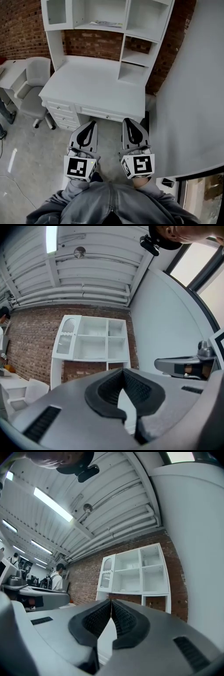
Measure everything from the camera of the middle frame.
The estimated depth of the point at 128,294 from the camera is 122 centimetres.
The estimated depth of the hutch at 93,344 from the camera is 109 centimetres.
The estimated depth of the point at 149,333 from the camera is 92 centimetres.
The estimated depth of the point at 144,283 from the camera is 102 centimetres.
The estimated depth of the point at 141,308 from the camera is 115 centimetres.
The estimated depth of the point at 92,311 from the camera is 144 centimetres.
